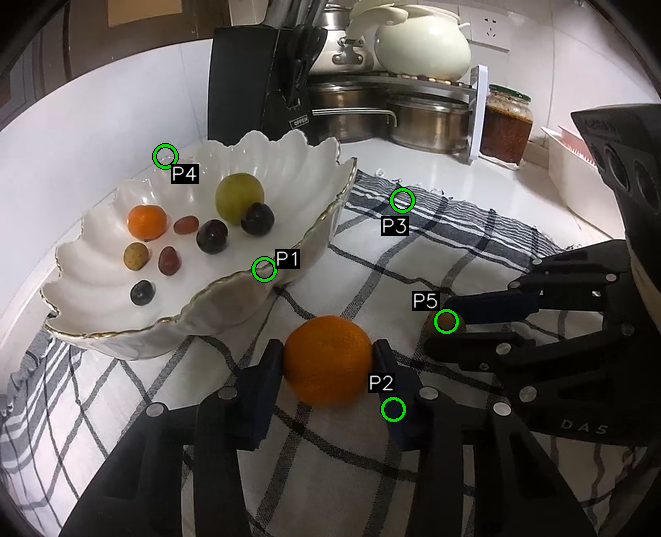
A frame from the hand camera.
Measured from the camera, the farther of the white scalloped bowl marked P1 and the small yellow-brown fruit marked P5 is the small yellow-brown fruit.
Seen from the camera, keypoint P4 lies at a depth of 300 mm.
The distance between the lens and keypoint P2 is 78 mm.
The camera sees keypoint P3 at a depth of 253 mm.
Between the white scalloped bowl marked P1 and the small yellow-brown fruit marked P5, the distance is 100 mm.
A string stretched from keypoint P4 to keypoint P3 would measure 351 mm.
